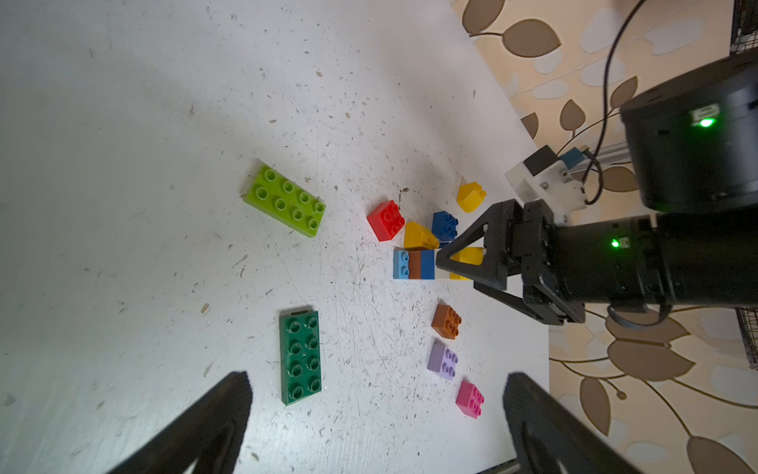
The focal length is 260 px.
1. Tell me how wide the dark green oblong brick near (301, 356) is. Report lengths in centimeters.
3.2 cm
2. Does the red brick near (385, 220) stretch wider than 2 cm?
Yes
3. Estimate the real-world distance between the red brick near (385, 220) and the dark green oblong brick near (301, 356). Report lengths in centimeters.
14.6 cm
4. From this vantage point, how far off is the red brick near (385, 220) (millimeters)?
284 mm
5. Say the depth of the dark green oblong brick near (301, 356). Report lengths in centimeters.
21.6 cm
